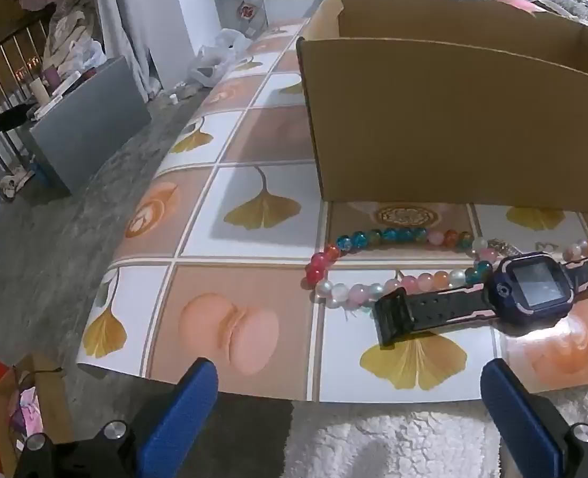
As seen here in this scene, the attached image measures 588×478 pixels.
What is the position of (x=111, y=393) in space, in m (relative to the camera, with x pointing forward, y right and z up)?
(0.658, -0.475, -0.363)

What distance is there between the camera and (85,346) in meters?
0.185

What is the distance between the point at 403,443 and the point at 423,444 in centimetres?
1.1

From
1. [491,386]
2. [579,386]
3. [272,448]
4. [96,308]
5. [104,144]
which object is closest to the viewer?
[491,386]

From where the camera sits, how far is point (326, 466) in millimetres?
138

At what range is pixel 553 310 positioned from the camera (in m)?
0.128

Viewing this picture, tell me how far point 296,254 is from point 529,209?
16.8 cm

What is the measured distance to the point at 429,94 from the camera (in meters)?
0.144

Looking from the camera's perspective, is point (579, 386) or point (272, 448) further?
point (272, 448)

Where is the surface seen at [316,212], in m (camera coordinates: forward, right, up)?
(0.219, 0.015, 0.018)

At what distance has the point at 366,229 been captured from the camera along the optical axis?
0.202 metres

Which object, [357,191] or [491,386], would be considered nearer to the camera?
[491,386]

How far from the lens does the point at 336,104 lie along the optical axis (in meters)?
0.161

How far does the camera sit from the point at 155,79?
1.710 metres

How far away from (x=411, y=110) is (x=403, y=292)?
0.095 meters

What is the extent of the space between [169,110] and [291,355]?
1.704 m

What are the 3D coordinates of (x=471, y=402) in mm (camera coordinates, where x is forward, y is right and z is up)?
(129, 86, -80)

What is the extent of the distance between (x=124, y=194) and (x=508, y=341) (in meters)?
1.295

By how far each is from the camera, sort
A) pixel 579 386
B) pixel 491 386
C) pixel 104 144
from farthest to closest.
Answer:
1. pixel 104 144
2. pixel 579 386
3. pixel 491 386

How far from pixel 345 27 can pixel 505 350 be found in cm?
33.8

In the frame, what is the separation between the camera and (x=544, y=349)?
0.129 meters

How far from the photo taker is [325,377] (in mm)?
149

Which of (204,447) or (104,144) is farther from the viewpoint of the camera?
(104,144)
